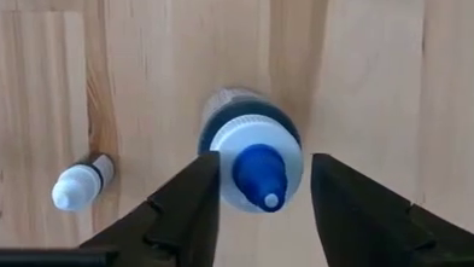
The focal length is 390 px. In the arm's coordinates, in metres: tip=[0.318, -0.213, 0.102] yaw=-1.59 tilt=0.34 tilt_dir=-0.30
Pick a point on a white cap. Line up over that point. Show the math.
White cap: pixel (224, 145)
Where the gripper would land: (272, 173)
Error right in the picture ~ -0.013 m
Error up in the picture ~ 0.008 m
Picture right, in the arm's axes = (cos(yaw), sin(yaw)) = (cos(-1.59), sin(-1.59)) = (-0.019, -1.000)
Picture up, in the arm's axes = (-sin(yaw), cos(yaw)) = (1.000, -0.019)
Move = error right * picture right + error up * picture up = -0.013 * (-0.019, -1.000) + 0.008 * (1.000, -0.019) = (0.008, 0.013) m
New position = tip + move = (0.318, -0.213) + (0.008, 0.013) = (0.326, -0.200) m
Distance to move = sqrt(0.008**2 + 0.013**2) = 0.015 m
Already lined up (within 0.02 m)? 0.015 < 0.02, so yes
